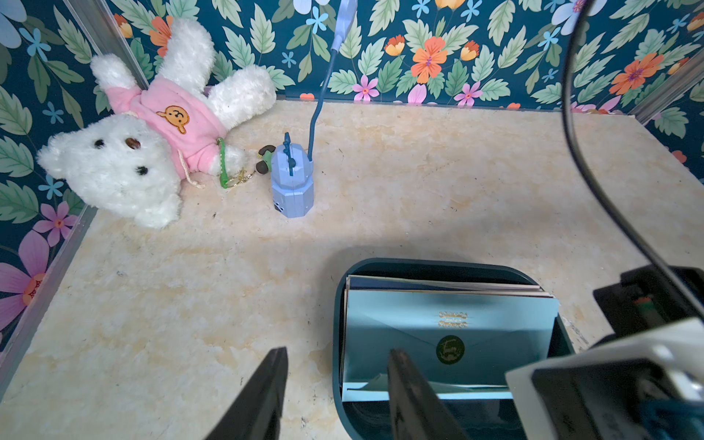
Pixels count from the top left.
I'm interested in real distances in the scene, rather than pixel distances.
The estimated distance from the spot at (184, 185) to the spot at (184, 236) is 9.2 cm.
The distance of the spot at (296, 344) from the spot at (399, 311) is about 13.7 cm.
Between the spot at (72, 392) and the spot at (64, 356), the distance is 4.0 cm.
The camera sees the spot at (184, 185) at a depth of 39.6 cm.
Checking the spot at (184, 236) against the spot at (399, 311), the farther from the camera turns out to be the spot at (184, 236).
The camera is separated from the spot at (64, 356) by 26.8 cm.
